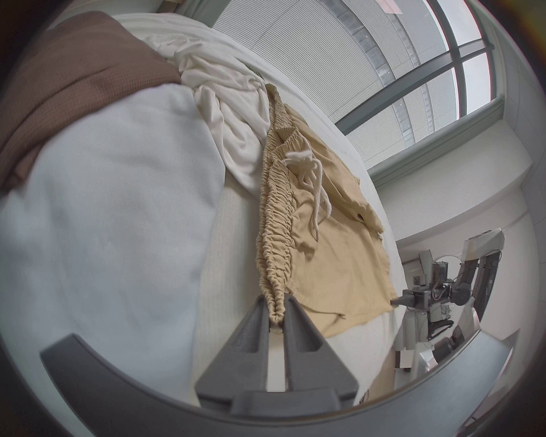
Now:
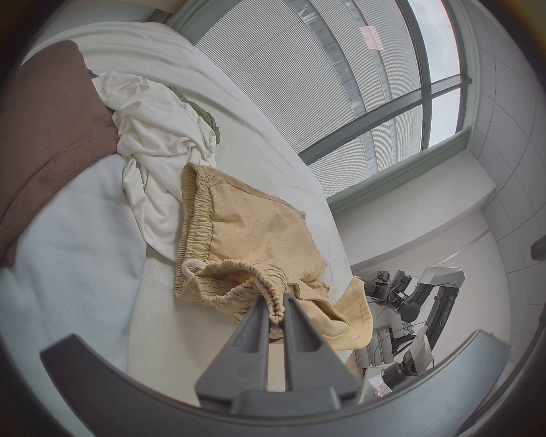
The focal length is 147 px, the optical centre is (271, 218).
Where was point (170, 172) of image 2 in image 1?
[245, 102]
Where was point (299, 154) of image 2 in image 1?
[335, 124]
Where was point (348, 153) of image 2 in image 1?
[383, 123]
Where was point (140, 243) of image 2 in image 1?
[218, 164]
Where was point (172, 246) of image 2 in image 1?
[252, 178]
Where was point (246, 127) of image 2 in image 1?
[285, 93]
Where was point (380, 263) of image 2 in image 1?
[424, 240]
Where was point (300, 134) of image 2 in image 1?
[331, 105]
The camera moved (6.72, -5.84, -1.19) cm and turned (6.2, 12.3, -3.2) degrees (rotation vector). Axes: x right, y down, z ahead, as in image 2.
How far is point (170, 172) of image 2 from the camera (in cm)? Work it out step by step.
In image 1: (245, 102)
Lens distortion: too large to triangulate
Depth ~ 14.8 cm
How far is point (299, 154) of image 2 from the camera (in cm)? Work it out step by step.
In image 1: (335, 124)
Lens distortion: too large to triangulate
Depth ~ 144.7 cm
